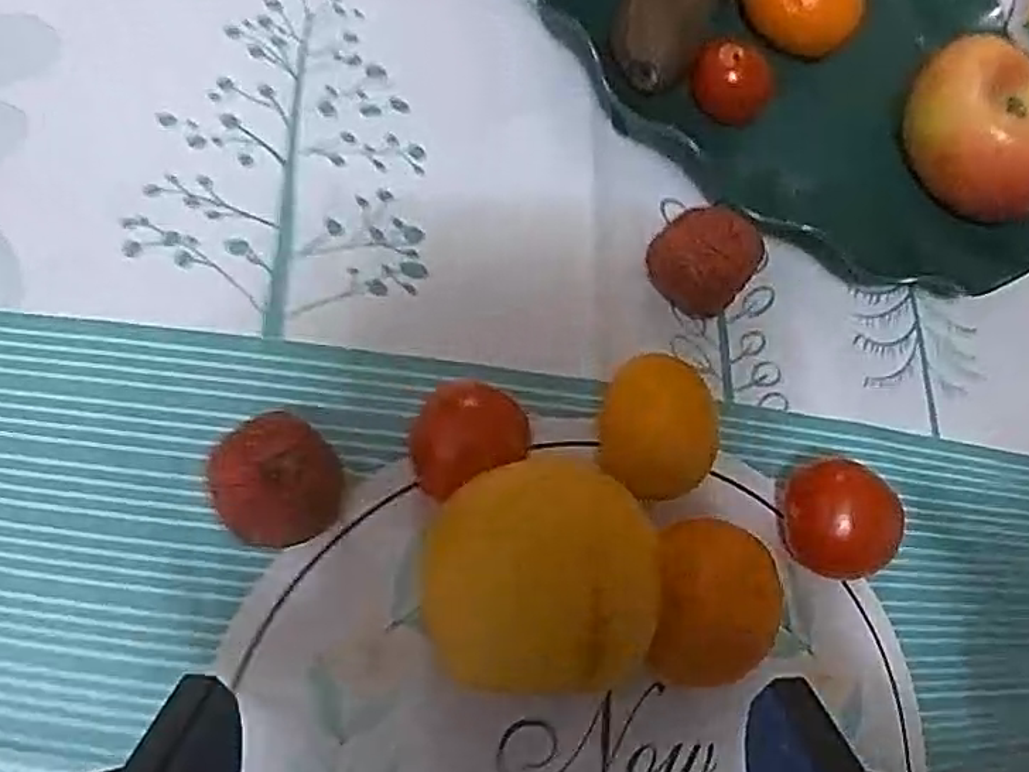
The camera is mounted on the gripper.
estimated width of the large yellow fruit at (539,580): 4.9 cm.
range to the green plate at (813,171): 27.3 cm.
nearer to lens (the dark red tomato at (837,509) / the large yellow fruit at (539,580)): The large yellow fruit.
